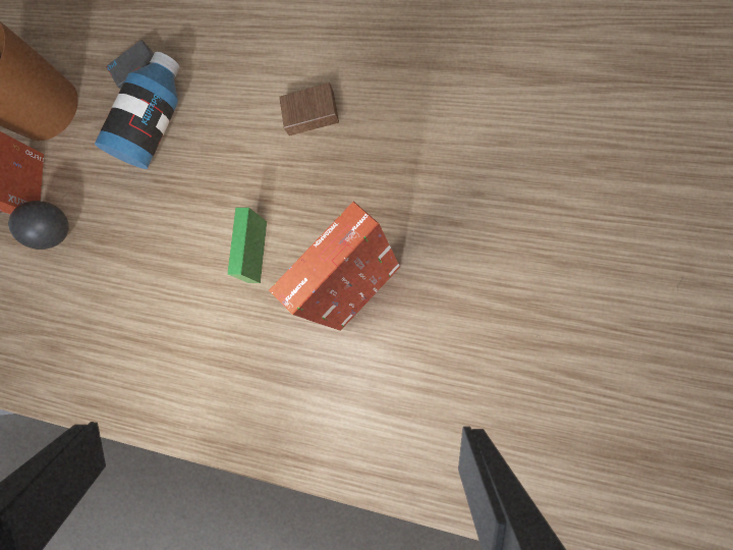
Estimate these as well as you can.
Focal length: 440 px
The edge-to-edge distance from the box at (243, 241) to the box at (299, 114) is 11 centimetres.
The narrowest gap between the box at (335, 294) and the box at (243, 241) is 8 centimetres.
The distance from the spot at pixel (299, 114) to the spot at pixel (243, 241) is 16 centimetres.
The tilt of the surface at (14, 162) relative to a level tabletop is 90°.
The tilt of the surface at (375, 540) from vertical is 0°.
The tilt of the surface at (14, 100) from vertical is 3°.
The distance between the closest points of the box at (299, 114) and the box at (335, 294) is 16 centimetres.
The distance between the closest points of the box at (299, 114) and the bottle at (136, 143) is 13 centimetres.
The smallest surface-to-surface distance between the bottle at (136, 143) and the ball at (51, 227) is 9 centimetres.
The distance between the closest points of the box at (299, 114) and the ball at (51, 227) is 28 centimetres.
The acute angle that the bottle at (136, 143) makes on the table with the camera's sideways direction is 69°.
